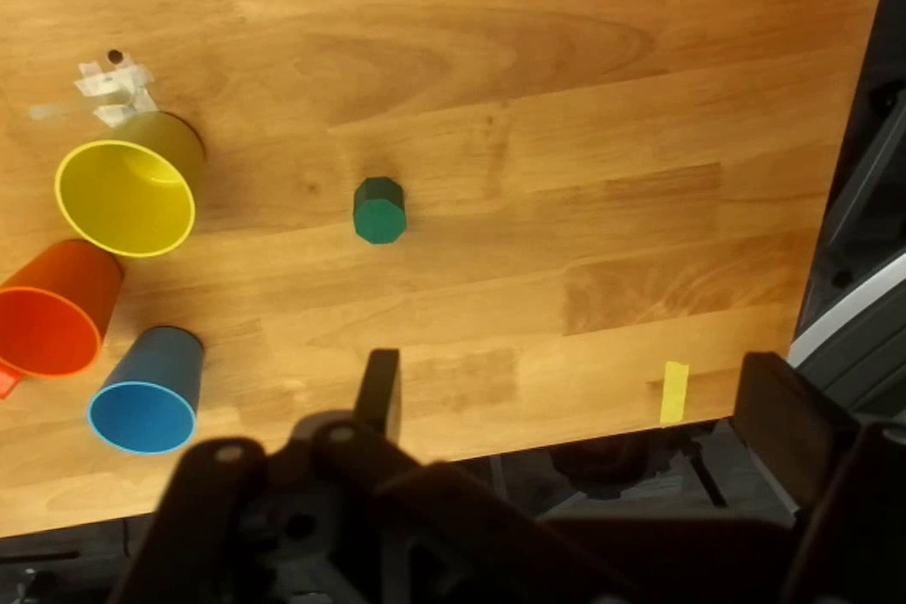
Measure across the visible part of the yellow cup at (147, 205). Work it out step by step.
True size ≈ 7.9 cm
Opposite edges: (107, 133), (171, 249)
Size in pixels = √((171 - 107)² + (249 - 133)²) = 132 px
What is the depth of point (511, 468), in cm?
177.1
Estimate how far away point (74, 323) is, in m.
0.48
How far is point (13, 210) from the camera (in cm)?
46.2
